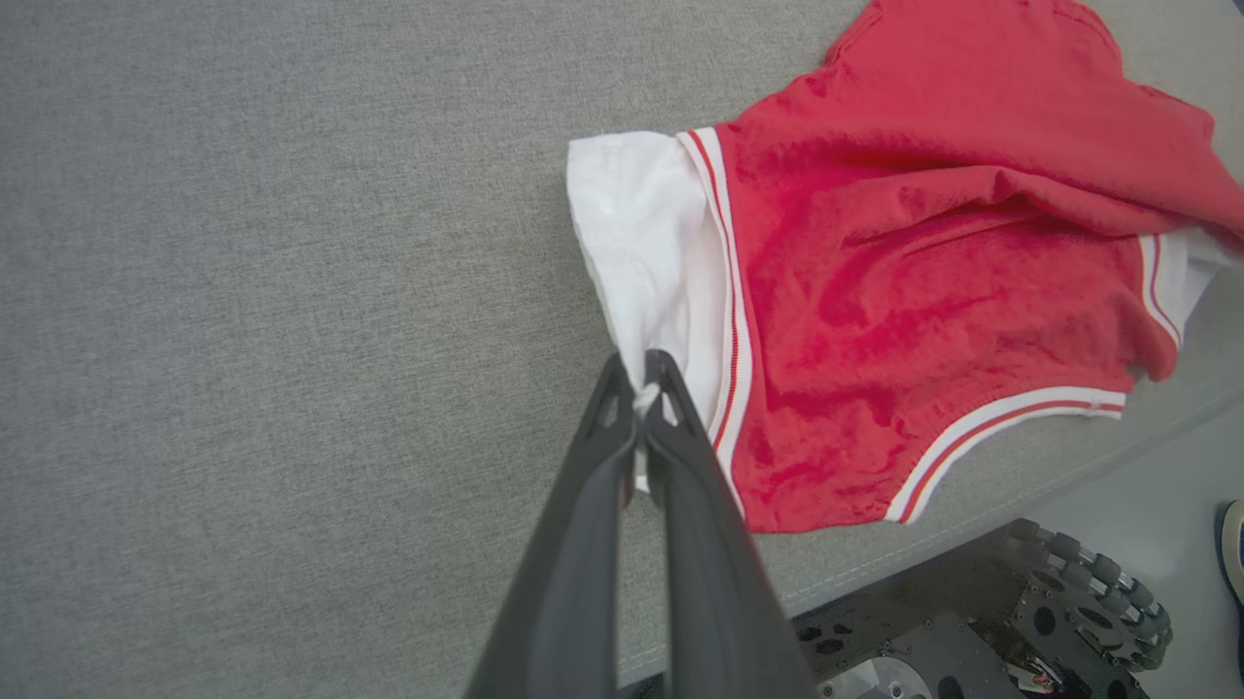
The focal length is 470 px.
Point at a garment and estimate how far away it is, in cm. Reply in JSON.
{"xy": [923, 244], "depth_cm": 20.9}
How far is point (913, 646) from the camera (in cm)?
39.7
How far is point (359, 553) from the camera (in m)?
0.163
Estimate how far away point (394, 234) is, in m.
0.181
